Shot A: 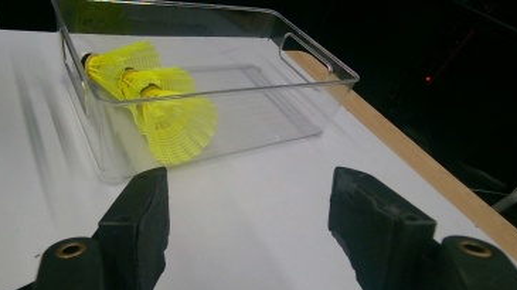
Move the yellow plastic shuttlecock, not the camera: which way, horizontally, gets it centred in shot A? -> right
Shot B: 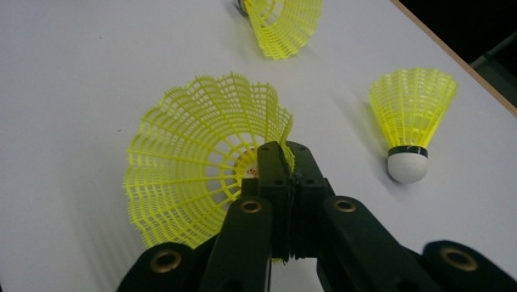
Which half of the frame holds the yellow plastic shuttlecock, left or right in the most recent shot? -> right
